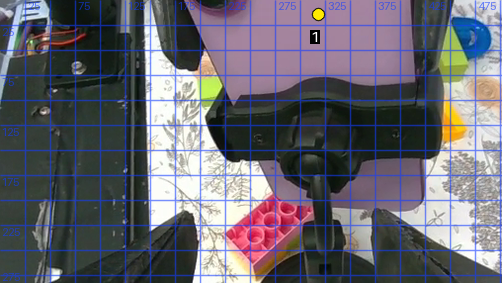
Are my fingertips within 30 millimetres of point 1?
No
